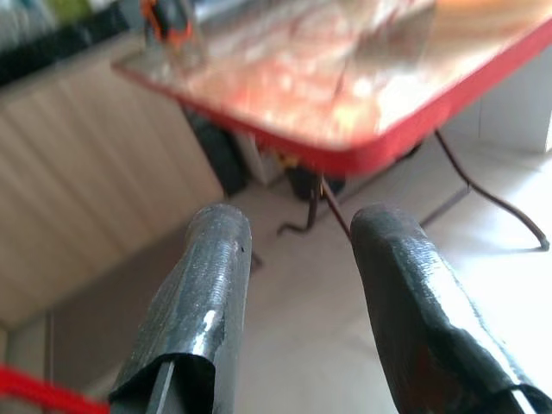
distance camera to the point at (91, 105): 105.0 centimetres.
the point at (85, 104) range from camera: 104.1 centimetres.
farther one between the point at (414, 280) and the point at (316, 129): The point at (316, 129).
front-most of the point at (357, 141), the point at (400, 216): The point at (400, 216).
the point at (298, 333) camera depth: 87.7 centimetres.
